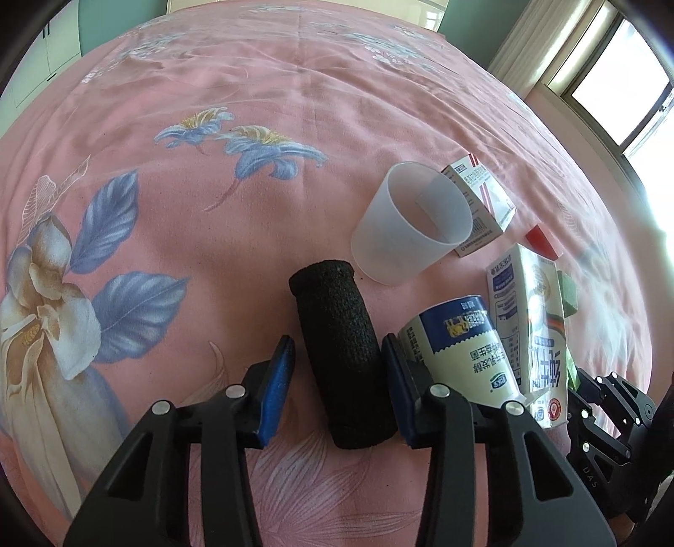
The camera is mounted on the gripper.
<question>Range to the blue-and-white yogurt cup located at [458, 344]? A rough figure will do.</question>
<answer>9cm</answer>
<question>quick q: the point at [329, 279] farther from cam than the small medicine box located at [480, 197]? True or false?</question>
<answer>false</answer>
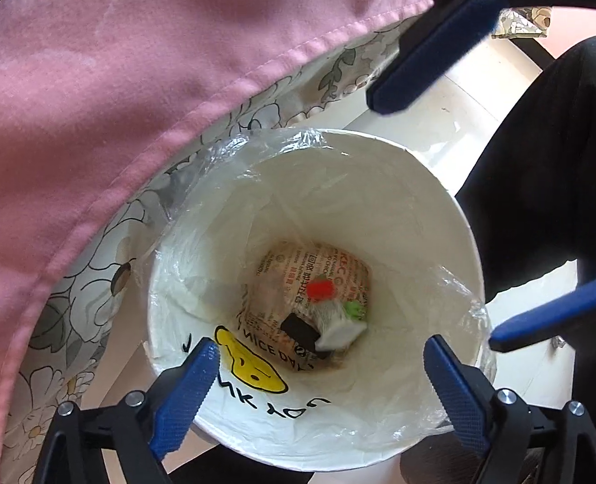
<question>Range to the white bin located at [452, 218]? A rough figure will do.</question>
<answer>19cm</answer>
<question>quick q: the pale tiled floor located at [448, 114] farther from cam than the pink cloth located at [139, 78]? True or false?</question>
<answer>true</answer>
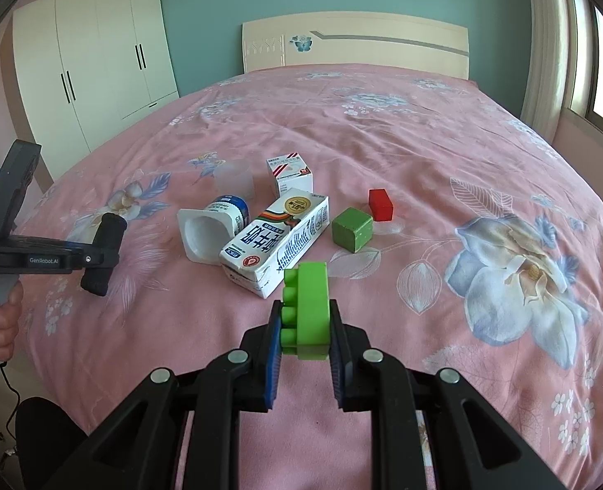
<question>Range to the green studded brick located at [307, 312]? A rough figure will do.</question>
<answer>10cm</answer>
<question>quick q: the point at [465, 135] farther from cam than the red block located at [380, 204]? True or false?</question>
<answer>true</answer>
